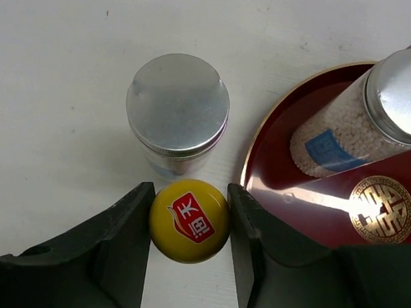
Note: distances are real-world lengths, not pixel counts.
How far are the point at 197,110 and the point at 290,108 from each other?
0.19 m

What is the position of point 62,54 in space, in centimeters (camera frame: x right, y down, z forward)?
(-14.9, -10.3, 33.5)

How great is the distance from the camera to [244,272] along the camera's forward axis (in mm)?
90

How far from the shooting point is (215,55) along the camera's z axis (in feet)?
1.15

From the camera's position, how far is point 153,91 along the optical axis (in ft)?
0.58

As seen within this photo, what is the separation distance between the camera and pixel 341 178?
1.086 feet

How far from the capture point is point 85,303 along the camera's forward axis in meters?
0.06

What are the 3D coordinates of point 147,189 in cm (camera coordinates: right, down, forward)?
(-2.4, 1.4, 13.4)

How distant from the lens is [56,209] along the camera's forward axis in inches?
11.92

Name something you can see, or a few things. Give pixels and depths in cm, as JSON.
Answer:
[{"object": "silver-lidded shaker", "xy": [178, 108], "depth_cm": 17.8}, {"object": "yellow-capped bottle", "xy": [189, 222], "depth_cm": 12.4}, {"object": "table", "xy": [32, 50], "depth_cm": 33.3}]

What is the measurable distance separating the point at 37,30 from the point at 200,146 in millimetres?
269

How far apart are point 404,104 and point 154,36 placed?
25.3 cm

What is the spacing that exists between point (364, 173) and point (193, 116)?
0.767 ft

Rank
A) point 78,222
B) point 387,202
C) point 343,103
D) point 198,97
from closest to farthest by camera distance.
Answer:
point 198,97 < point 343,103 < point 78,222 < point 387,202

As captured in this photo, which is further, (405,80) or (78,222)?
(78,222)

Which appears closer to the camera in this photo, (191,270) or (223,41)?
(191,270)

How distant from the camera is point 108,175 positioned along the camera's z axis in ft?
1.03

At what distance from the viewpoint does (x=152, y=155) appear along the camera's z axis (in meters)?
0.19
